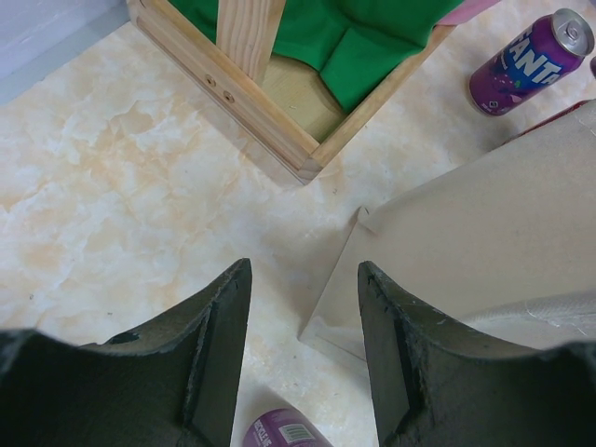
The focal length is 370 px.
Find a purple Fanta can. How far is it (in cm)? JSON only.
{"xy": [551, 48], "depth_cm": 35.2}
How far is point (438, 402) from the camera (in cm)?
6.1
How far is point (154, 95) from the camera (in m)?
0.343
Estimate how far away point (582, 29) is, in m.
0.361
